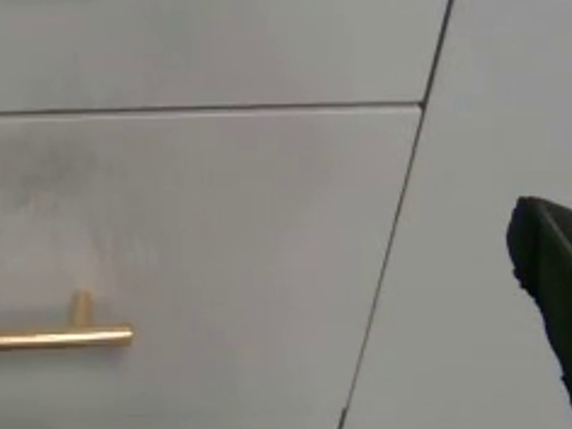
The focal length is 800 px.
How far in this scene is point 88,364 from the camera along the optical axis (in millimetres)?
460

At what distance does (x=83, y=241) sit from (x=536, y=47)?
0.227 m

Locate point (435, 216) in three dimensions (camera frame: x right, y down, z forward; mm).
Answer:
(75, 1, 430)

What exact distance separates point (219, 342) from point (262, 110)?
0.548ft

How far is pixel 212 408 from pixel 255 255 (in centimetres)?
14.2

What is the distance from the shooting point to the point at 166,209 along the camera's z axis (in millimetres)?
388

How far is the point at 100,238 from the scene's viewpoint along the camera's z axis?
0.393 meters

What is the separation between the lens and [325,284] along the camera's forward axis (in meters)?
0.451

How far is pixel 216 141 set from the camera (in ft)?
1.197

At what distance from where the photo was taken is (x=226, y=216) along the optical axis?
1.312ft

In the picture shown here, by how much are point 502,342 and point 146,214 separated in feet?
0.846

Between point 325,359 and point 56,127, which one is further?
point 325,359

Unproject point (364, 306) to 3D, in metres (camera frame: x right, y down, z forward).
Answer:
(0.043, 0.053, 0.471)

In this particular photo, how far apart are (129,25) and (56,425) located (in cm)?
29.5

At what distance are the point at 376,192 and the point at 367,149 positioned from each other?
31 millimetres

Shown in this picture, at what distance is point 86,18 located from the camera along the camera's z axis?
12.19 inches

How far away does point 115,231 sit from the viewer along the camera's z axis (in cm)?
39.1

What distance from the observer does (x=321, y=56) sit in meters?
0.347

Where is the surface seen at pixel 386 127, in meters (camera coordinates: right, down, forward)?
(0.044, -0.040, 0.380)
